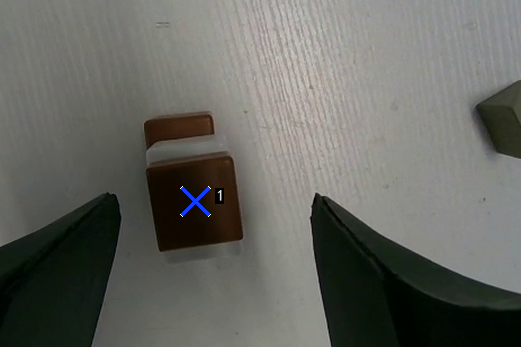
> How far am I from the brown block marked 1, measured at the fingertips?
0.3 inches
